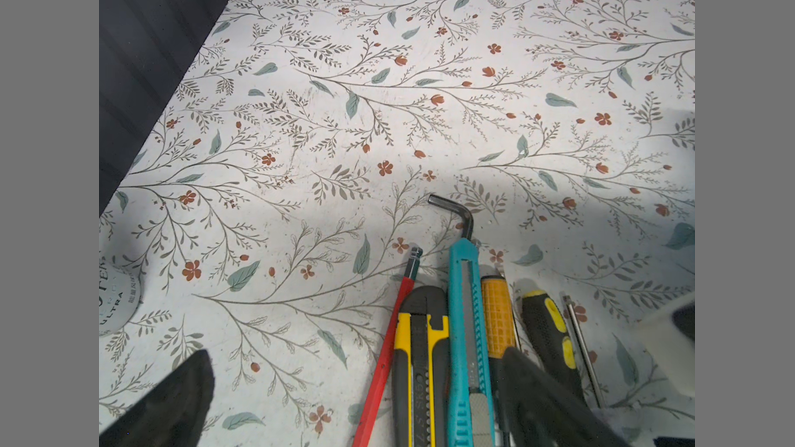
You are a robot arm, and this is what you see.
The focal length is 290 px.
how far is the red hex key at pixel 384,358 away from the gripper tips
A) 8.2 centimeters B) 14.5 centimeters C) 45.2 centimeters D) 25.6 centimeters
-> B
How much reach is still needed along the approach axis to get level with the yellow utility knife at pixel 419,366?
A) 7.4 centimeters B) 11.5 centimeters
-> A
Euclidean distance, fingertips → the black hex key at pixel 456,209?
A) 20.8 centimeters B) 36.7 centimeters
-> A
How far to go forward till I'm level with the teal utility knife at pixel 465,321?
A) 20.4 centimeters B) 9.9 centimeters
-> B
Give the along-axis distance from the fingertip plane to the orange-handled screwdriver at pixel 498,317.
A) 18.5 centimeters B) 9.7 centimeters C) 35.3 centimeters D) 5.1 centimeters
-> B
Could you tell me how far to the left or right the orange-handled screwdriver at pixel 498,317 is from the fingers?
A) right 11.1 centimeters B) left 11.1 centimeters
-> A
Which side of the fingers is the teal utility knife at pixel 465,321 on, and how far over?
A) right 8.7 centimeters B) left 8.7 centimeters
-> A
